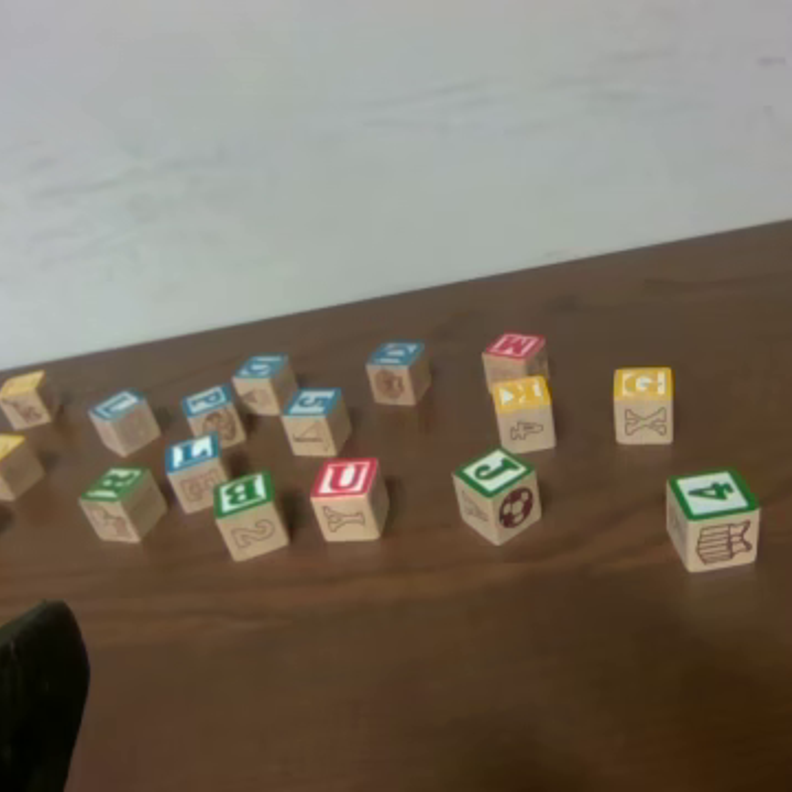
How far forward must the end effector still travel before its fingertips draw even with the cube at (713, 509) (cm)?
17.9 cm
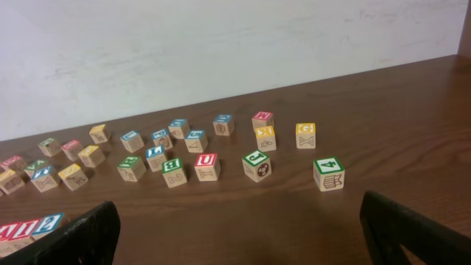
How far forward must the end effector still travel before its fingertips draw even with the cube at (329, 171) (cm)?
17.6 cm
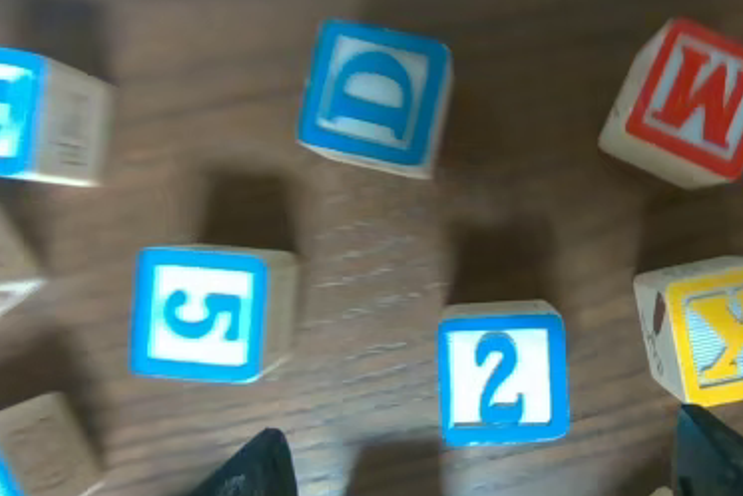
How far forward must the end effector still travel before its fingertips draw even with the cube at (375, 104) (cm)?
7.9 cm
